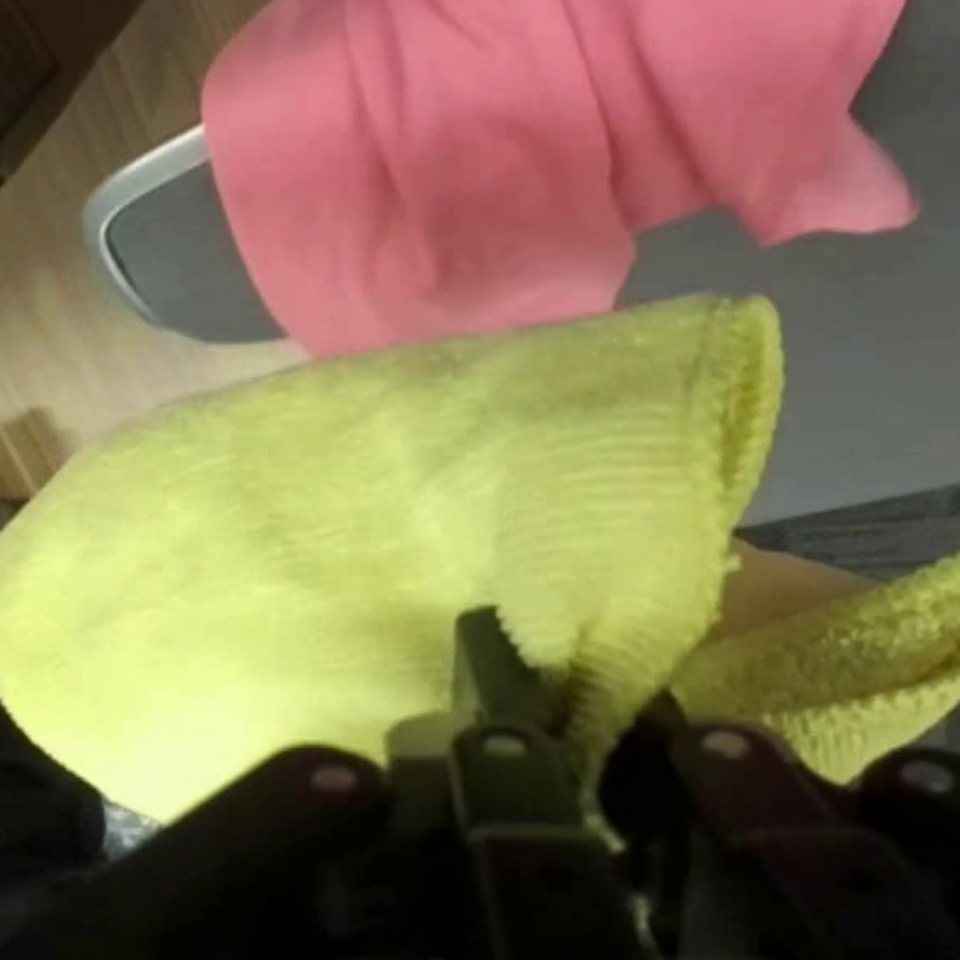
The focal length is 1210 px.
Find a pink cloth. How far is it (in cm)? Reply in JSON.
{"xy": [500, 90], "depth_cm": 25.8}
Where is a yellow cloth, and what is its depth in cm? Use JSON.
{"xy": [207, 608], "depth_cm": 18.5}
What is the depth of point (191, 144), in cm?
28.9
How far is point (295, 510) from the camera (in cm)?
18.1
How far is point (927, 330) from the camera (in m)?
0.855
